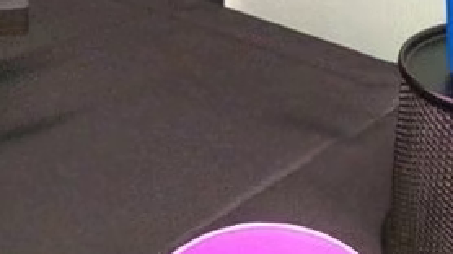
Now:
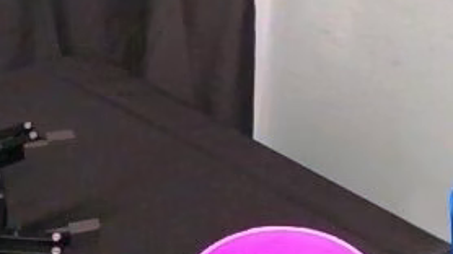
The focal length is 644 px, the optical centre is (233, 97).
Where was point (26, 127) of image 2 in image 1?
out of view
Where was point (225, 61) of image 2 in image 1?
out of view
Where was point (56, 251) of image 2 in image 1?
out of view
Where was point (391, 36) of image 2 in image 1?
out of view
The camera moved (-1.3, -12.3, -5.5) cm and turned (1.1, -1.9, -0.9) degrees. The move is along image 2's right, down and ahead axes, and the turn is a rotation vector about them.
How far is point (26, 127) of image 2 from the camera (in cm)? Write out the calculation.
In image 1: out of view, so can't triangulate
Estimated depth ≈ 43.8 cm
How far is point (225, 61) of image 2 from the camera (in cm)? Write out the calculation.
In image 1: out of view, so can't triangulate
Estimated depth ≈ 100.1 cm
